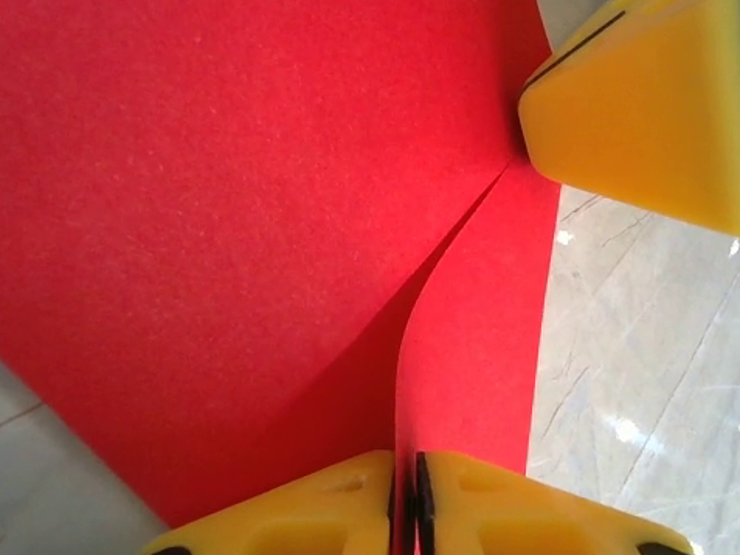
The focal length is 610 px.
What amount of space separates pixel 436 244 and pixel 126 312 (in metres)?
0.05

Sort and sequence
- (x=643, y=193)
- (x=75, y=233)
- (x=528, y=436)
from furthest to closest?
(x=528, y=436)
(x=643, y=193)
(x=75, y=233)

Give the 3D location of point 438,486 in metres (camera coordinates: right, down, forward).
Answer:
(0.009, 0.026, 0.077)

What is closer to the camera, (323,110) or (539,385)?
(323,110)

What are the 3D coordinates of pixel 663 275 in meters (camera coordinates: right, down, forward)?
(0.072, -0.001, 0.145)

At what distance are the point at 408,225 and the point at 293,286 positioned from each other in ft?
0.07

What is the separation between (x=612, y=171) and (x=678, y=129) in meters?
0.01

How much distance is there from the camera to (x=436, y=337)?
0.321 feet

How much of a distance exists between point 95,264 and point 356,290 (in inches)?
1.37

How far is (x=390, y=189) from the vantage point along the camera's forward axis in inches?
3.49

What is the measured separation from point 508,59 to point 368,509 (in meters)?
0.07

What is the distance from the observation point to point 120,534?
7.3 cm

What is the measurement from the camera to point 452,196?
0.10 meters

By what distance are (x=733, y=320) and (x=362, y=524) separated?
0.15 m

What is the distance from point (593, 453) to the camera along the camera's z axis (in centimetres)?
13.5

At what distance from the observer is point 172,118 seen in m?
0.07

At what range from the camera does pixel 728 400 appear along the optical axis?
7.11 inches

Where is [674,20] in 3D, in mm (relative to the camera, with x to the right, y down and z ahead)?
(38, -32, 72)

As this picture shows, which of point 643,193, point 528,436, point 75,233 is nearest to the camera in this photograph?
point 75,233

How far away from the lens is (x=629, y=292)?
13.6 centimetres

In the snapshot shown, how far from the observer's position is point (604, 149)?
0.09 meters

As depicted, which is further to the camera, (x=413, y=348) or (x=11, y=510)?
(x=413, y=348)

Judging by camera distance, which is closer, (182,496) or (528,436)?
(182,496)
